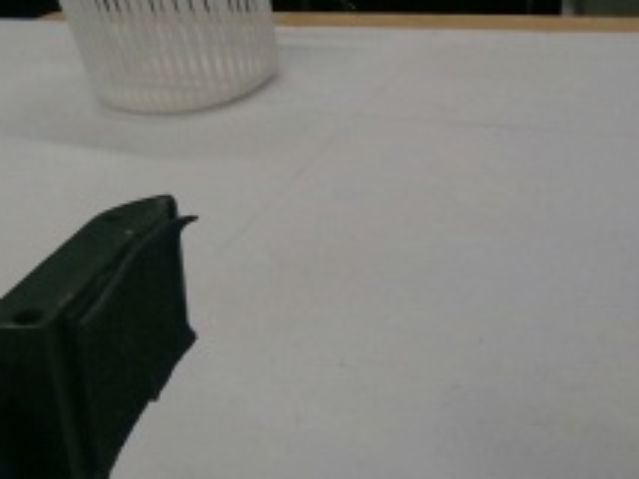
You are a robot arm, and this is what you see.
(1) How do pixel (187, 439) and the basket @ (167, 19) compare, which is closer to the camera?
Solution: Pixel (187, 439).
